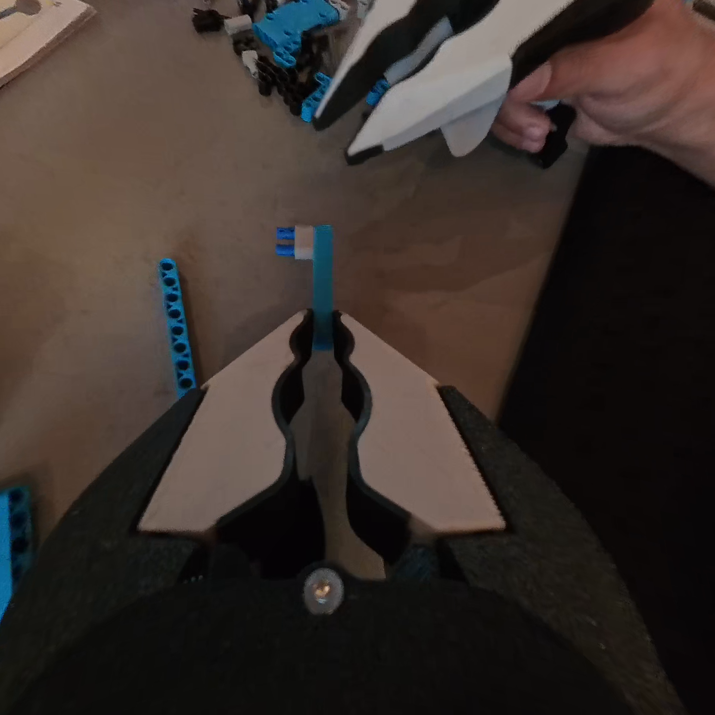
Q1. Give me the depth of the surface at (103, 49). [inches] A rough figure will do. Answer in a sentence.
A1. Along the camera's viewing axis, the surface at (103, 49) is 8 inches out.

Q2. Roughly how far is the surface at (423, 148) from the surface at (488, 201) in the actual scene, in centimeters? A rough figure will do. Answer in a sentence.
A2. Measured in 3D, the distance from the surface at (423, 148) to the surface at (488, 201) is 5 centimeters.

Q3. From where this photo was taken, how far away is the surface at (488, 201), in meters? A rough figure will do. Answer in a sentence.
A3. The surface at (488, 201) has a depth from the camera of 0.23 meters.

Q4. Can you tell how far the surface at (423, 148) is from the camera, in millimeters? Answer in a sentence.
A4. The estimated depth of the surface at (423, 148) from the camera is 235 millimeters.

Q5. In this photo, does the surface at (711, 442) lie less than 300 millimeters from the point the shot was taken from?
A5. Yes

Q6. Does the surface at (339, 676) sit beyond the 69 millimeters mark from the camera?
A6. No

